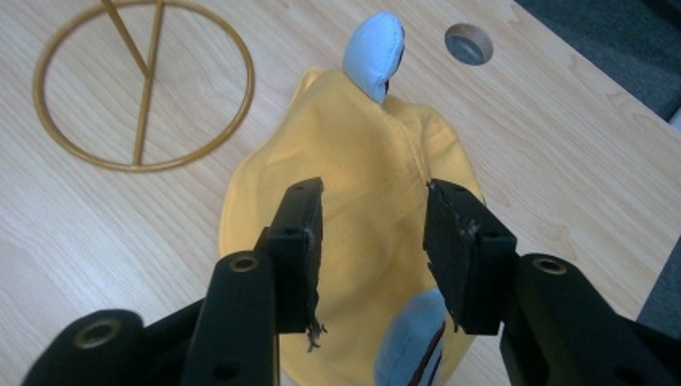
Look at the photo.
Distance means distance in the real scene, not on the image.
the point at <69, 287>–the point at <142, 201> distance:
6.8 cm
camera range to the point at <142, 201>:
24.6 cm
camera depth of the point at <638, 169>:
31.9 cm
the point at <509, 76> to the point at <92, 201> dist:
36.5 cm
